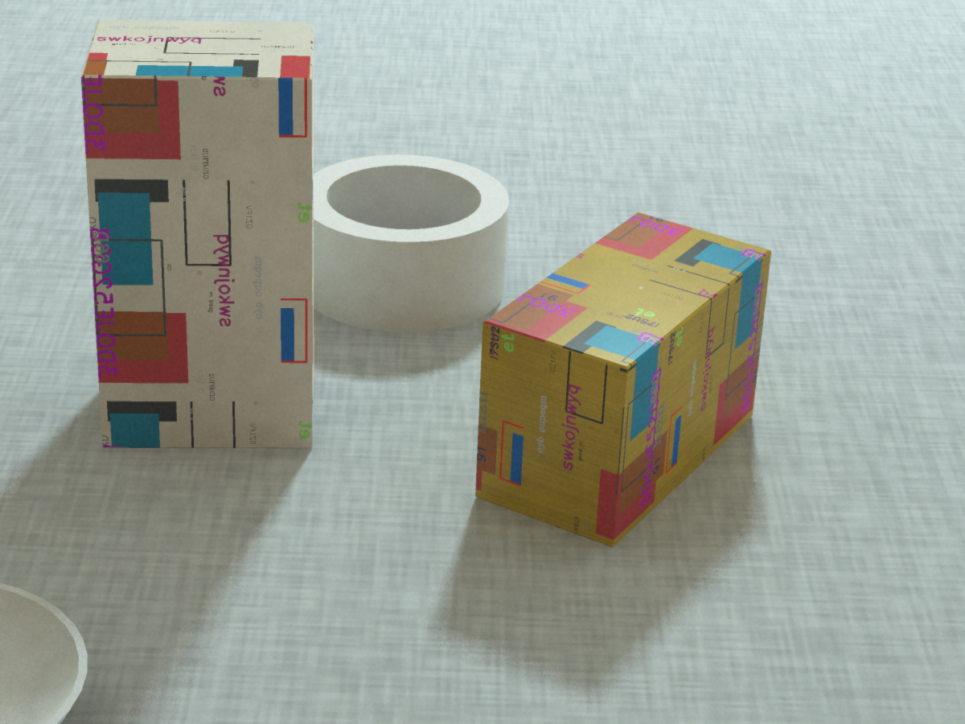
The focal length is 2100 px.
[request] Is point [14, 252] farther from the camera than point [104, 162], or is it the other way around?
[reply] It would be point [14, 252].
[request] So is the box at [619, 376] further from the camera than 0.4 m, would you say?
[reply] Yes.
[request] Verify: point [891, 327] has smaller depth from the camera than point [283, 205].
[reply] No.
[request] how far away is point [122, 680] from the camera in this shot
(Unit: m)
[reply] Maybe 0.761 m.
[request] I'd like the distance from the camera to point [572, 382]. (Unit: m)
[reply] Around 0.825 m.
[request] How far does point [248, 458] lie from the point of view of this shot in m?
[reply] 0.898 m from the camera.
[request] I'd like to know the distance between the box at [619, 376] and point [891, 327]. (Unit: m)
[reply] I'd say 0.264 m.
